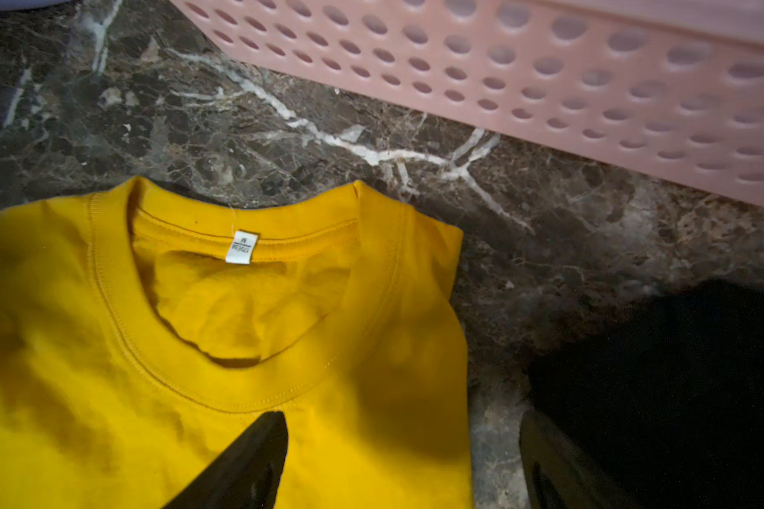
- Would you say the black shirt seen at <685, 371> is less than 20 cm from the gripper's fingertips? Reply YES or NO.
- YES.
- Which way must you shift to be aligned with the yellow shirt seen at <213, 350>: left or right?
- Left.
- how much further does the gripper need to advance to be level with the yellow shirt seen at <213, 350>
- 0.047 m.
